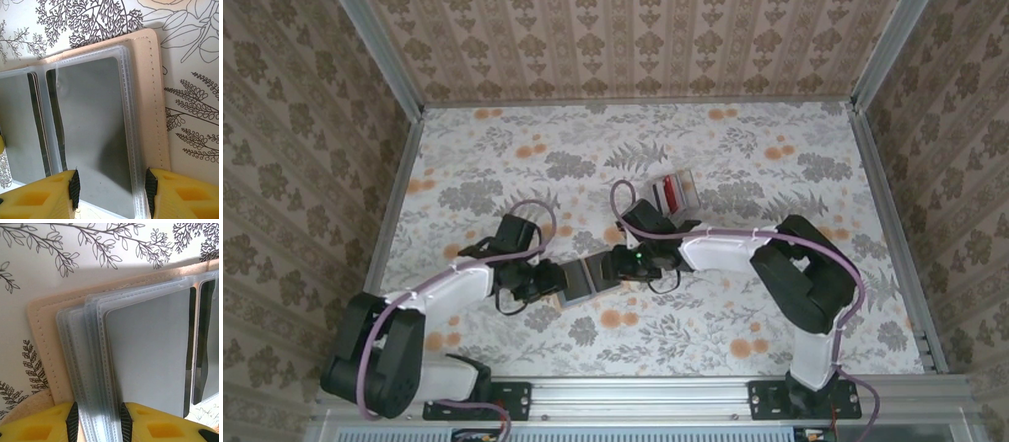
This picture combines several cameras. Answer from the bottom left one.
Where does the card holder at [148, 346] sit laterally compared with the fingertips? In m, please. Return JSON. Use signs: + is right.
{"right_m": 0.024}
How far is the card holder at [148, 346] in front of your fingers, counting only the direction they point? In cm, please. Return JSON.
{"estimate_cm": 1.5}
